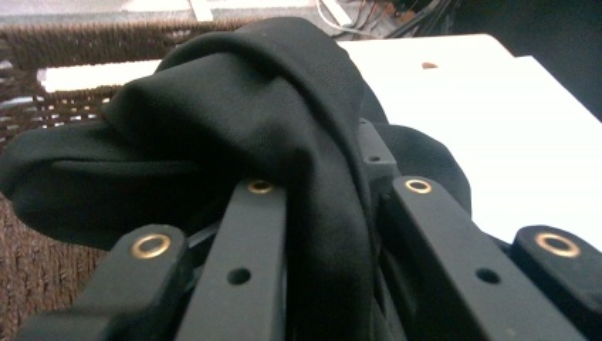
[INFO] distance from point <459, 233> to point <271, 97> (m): 0.056
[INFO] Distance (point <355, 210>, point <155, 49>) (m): 0.203
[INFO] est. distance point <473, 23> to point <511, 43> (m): 0.193
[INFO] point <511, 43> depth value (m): 1.213
